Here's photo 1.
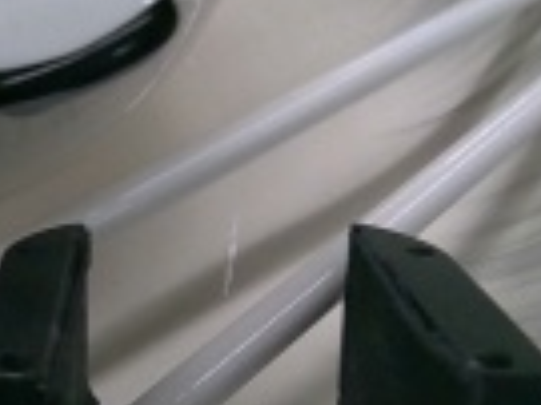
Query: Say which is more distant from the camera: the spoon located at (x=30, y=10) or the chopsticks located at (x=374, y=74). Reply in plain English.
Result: Measured from the camera, the farther of the spoon located at (x=30, y=10) and the chopsticks located at (x=374, y=74) is the chopsticks.
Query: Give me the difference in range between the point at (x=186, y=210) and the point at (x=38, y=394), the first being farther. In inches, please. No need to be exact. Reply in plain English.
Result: Relative to the camera, the point at (x=186, y=210) is deeper than the point at (x=38, y=394) by 3 in.
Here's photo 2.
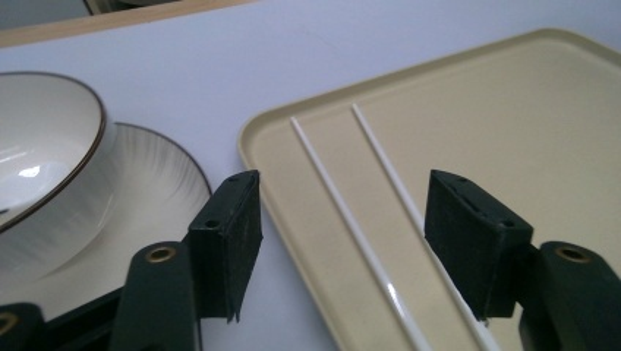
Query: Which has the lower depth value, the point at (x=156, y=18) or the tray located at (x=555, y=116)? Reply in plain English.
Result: Of the point at (x=156, y=18) and the tray located at (x=555, y=116), the camera is closer to the tray located at (x=555, y=116).
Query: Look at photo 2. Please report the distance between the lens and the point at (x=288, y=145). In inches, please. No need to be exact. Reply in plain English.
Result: The depth of the point at (x=288, y=145) is 9 in.
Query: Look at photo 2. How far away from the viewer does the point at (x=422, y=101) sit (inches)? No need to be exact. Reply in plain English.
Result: The camera is separated from the point at (x=422, y=101) by 11 in.
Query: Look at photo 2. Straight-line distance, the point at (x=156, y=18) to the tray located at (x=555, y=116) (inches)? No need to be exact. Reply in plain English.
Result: A string stretched from the point at (x=156, y=18) to the tray located at (x=555, y=116) would measure 17 in.
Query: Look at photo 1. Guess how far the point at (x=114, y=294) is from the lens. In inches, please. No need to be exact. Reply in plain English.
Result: From where the picture was taken, the point at (x=114, y=294) is about 6 in away.
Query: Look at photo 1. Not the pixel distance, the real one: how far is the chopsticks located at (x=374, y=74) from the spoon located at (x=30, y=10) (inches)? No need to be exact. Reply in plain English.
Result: The segment joining the chopsticks located at (x=374, y=74) and the spoon located at (x=30, y=10) has a length of 4 in.
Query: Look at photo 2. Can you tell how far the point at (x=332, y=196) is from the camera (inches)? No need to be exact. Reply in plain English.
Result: The distance from the camera to the point at (x=332, y=196) comes out to 8 in.
